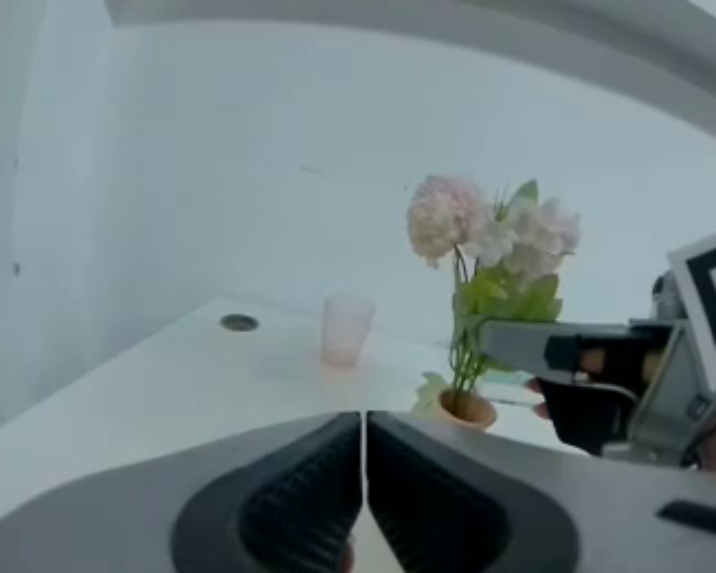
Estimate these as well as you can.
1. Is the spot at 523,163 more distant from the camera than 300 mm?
Yes.
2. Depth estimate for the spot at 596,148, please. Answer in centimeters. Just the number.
52.2
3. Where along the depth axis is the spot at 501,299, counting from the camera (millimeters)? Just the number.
208
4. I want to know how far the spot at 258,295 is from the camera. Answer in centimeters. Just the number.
66.9
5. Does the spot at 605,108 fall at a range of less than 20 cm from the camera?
No.
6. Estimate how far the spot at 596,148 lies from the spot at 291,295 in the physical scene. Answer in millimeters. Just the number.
672
